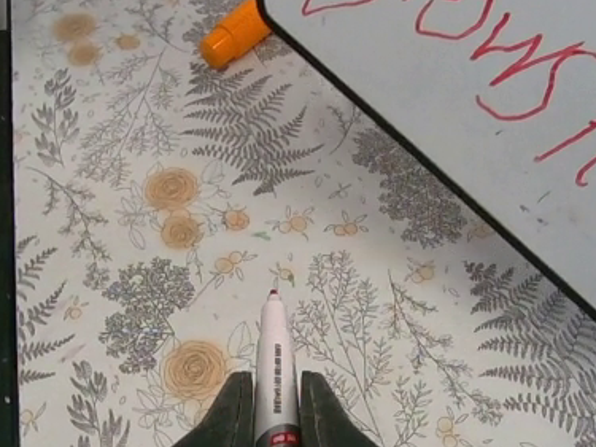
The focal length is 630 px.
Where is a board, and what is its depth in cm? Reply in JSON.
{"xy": [588, 73], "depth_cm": 29.6}
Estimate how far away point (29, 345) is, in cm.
39.6
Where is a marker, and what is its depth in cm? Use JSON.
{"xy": [242, 31], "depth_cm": 50.6}
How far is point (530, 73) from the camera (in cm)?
30.7
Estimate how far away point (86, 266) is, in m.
0.42
